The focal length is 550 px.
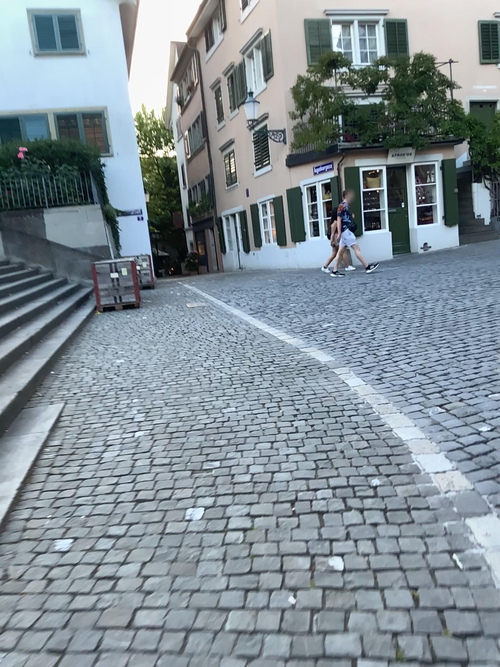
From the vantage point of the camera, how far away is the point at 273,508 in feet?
8.43

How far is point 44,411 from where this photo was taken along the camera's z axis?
4285mm

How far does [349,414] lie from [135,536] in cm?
180

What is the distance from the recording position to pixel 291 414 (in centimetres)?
384

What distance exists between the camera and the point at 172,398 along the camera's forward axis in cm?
443

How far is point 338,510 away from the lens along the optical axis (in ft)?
8.19

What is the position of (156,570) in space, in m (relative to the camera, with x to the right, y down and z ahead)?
(-0.36, 0.96, 2.16)

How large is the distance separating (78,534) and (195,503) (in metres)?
0.55

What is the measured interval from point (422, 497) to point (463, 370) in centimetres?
206

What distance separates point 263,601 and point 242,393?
8.28 feet

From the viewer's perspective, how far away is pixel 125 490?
2.88 meters

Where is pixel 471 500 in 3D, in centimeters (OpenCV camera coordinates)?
(101, 79, 249)

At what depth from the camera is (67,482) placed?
3.02 m

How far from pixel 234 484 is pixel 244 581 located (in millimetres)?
800

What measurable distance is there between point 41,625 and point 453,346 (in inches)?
161

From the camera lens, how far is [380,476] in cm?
279

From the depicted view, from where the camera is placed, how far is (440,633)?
67.9 inches

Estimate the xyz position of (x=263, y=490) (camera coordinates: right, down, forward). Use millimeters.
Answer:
(71, 818, 2758)
